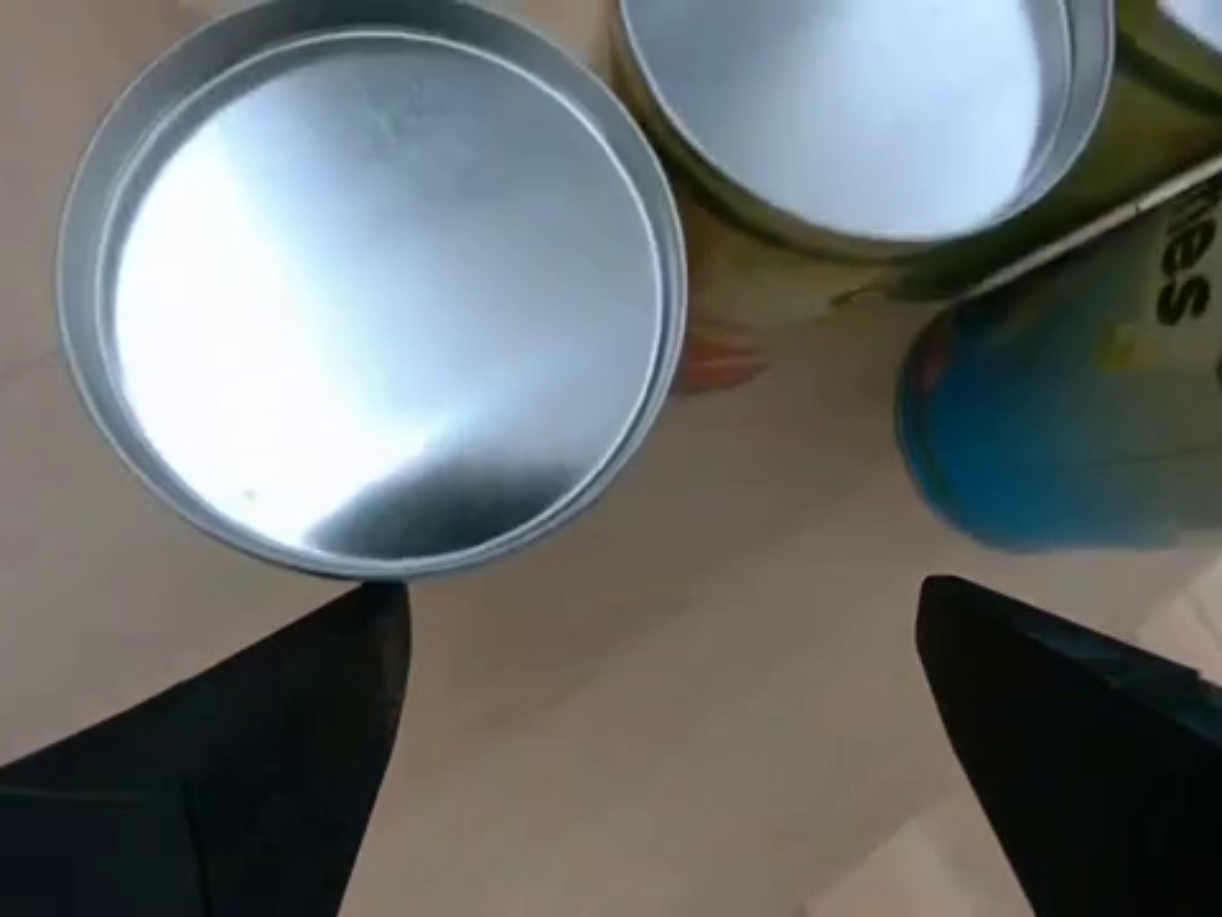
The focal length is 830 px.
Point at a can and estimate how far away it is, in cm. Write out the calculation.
Pixel: (370, 253)
Endpoints: (59, 290), (683, 290)
Span in pixels = 683 - 59 = 624 px
True span ≈ 6.8 cm
Distance from the camera = focal length × true span / span in pixels = 830 × 6.8 / 624 = 9.0 cm
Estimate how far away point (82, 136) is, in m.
0.22
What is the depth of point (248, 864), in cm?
6.6
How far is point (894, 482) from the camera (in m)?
0.20
